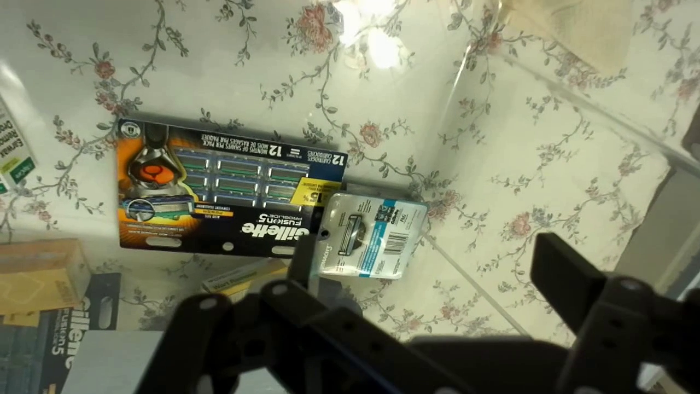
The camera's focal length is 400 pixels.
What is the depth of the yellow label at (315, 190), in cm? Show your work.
Real size ≈ 2.7 cm
Endpoints: (314, 205), (317, 179)
Apparent size = √((317 − 314)² + (205 − 179)²) = 26 px
Depth = focal length × real size / apparent size = 400 × 2.7 / 26 = 41.5 cm
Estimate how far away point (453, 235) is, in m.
0.48
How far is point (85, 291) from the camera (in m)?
0.39
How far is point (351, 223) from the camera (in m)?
0.40
